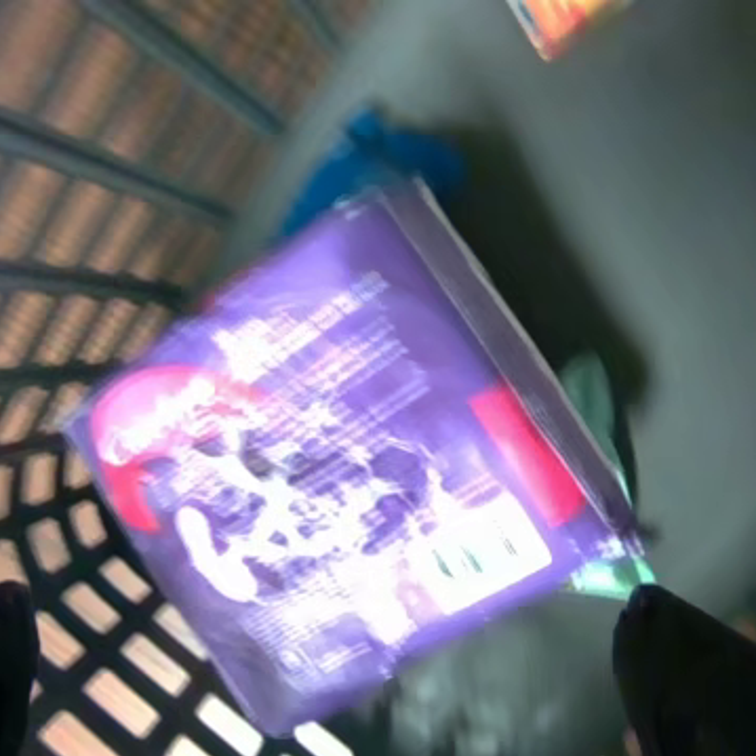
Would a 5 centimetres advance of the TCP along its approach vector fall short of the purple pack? yes
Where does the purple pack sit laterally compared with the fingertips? right 1.0 centimetres
